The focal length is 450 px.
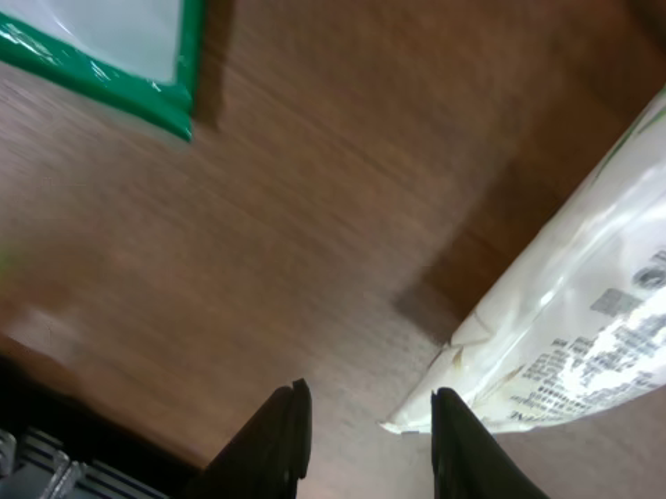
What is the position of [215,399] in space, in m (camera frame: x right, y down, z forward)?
(-0.063, 0.081, 0.247)

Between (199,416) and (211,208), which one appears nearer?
(211,208)

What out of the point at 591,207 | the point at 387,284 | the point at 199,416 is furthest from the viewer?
the point at 199,416

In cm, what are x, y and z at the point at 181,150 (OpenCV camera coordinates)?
(-5.4, -3.5, 16.4)

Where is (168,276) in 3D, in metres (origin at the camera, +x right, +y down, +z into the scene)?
(-0.072, 0.012, 0.202)

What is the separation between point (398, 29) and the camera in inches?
4.80

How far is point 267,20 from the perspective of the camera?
0.428ft

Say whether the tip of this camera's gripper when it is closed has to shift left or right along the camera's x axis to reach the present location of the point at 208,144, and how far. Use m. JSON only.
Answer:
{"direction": "left", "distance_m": 0.048}

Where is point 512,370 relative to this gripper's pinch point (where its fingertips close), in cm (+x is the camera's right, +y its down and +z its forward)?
(4.8, 0.1, 3.5)

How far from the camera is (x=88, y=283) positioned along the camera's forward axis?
22.0 centimetres

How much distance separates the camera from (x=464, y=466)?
0.205 ft

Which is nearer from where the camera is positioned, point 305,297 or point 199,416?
point 305,297

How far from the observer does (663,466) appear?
18.6cm

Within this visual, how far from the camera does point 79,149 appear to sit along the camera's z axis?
0.175 meters

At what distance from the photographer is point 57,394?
29.0 centimetres

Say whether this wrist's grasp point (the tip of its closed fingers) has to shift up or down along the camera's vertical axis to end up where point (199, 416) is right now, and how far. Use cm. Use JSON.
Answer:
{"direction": "down", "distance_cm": 6.1}

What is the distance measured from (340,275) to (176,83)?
0.284ft

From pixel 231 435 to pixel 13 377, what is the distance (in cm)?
14.3

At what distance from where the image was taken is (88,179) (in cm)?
18.3

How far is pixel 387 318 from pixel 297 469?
0.090 m

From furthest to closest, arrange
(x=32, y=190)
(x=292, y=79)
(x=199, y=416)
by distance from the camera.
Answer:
(x=199, y=416) > (x=32, y=190) > (x=292, y=79)

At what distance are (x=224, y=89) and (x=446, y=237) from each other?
8.8cm

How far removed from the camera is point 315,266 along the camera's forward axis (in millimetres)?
176

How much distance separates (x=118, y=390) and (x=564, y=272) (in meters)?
0.253

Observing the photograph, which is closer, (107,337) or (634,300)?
(634,300)

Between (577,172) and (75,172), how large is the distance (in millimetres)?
182

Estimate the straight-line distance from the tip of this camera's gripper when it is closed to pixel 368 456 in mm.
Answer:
164
